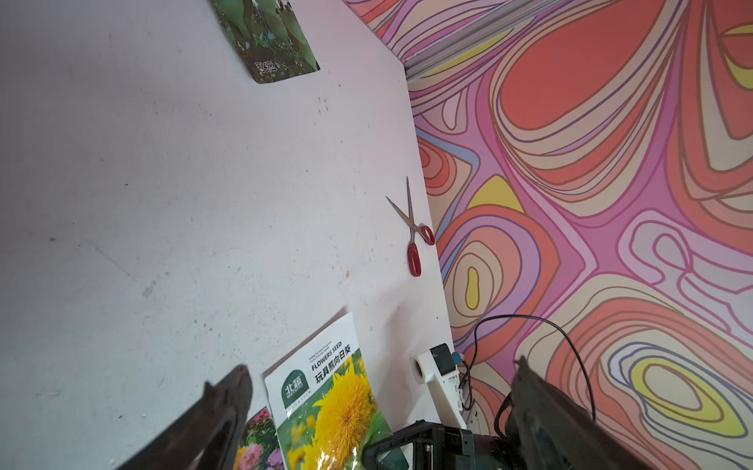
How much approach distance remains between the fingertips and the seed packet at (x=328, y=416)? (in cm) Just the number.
8.9

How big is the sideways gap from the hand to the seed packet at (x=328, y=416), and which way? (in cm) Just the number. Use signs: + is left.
4.8

